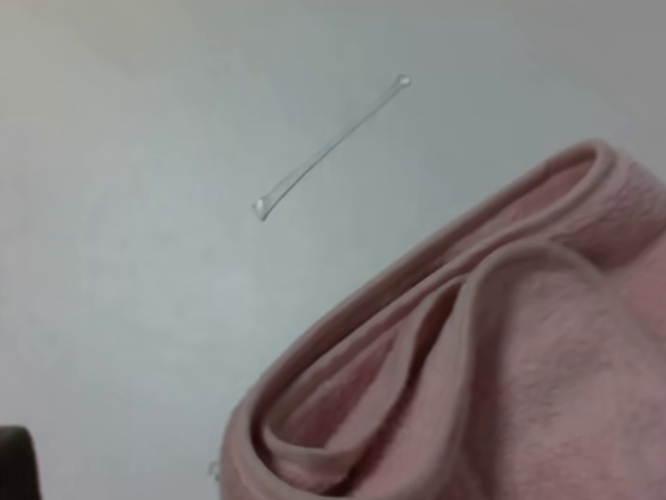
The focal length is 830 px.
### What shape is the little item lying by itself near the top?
Long and thin with flared ends

### Distance from camera to the surface at (316, 314) minus distance to the thin stitched pink hem at (433, 289): what is it (cm)? No need to be exact.
around 6 centimetres

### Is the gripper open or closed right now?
I can't tell, because too little of the gripper is visible to judge.

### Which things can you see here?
I can see a folded pink cloth, a thin clear strip with flared ends, and part of something dark at the lower left edge, all against a pale surface.

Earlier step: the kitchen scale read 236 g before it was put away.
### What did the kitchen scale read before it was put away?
The kitchen scale read 236 g.

